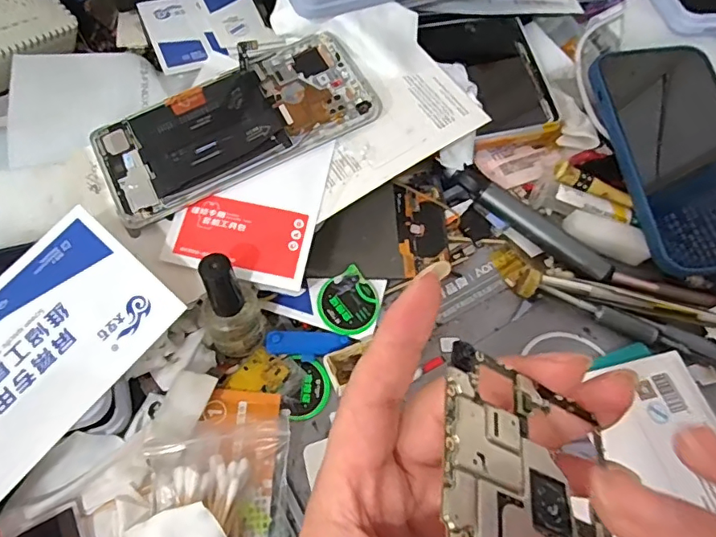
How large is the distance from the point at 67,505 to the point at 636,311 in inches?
13.71

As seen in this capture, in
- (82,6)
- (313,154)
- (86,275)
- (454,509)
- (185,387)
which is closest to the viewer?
(454,509)

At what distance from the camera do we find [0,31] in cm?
30.3

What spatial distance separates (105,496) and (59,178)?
0.18 meters

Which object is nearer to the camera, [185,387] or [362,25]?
[185,387]

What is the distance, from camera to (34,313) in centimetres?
24.2

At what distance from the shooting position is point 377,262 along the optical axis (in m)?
0.34

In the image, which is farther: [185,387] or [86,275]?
[185,387]

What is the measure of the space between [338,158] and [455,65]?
0.12 meters

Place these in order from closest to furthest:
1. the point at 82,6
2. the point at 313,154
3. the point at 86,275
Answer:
the point at 86,275 → the point at 313,154 → the point at 82,6

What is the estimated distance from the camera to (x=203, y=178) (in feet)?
0.96

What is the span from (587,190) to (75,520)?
0.37 m

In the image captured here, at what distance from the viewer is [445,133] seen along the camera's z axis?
0.32 m

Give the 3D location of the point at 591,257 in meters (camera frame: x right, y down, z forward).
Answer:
(0.149, -0.008, 0.357)

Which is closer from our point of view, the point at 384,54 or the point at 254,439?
the point at 254,439

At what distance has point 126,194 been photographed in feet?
0.93

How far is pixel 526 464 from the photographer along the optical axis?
0.498 ft

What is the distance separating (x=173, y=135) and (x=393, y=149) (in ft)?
0.43

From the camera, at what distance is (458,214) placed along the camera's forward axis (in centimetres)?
36.3

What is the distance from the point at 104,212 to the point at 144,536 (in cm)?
17.2

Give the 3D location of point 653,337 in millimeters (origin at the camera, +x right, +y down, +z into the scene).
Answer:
(178, 41, 343)

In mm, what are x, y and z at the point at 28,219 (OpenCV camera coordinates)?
(-190, -28, 278)

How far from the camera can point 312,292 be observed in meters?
0.32
